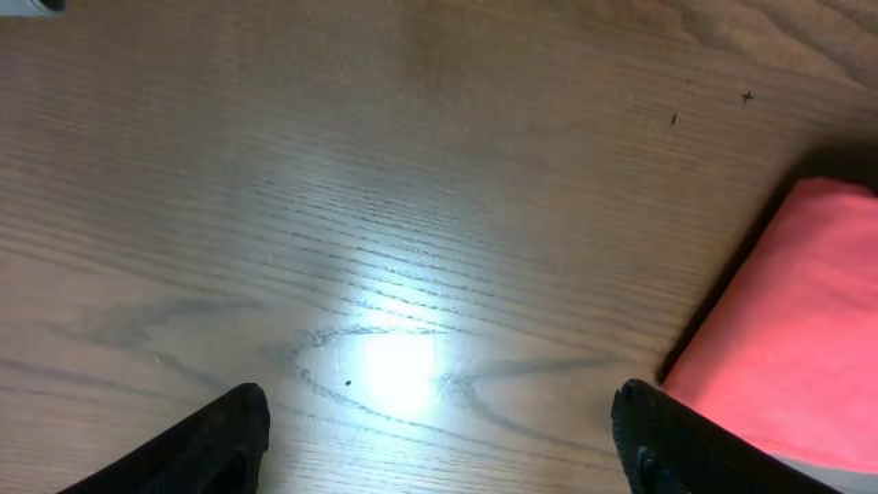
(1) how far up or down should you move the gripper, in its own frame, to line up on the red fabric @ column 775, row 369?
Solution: Down: 102 millimeters
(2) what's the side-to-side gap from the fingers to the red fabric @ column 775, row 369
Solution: Right: 192 millimeters
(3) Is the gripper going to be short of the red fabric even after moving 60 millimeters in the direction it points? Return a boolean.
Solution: True
